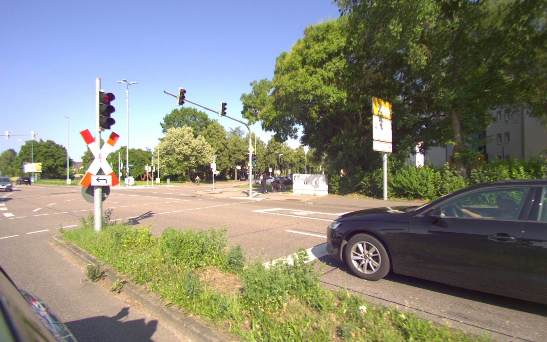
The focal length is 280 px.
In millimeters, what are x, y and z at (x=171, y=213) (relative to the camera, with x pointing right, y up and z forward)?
(-3889, -1671, 11364)

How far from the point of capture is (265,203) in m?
16.8

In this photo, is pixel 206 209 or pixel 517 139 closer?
pixel 206 209

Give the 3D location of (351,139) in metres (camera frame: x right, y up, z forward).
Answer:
(5.44, 1.96, 18.91)

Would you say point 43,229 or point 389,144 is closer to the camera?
point 43,229

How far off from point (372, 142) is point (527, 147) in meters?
25.8

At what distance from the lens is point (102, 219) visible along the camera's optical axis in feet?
31.7

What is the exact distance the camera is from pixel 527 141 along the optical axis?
31069 millimetres

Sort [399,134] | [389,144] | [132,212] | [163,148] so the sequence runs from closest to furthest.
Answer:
[132,212] → [389,144] → [399,134] → [163,148]

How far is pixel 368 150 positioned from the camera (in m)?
18.5

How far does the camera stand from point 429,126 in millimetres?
17421

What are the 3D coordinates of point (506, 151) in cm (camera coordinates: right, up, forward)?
(2783, 207, 3338)

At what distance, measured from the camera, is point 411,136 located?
1762cm

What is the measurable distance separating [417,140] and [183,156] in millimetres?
45449

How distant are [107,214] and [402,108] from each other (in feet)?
57.0

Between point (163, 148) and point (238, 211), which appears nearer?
point (238, 211)

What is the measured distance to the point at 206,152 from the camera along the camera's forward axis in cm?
5789

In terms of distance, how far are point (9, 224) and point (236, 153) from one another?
67.1 metres

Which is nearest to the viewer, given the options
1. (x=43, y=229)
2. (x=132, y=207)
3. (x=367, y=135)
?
(x=43, y=229)

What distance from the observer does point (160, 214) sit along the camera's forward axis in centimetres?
1098

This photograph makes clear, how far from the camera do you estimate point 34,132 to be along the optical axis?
1332 inches

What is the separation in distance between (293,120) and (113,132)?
48.5ft

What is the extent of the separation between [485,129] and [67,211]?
20222 millimetres
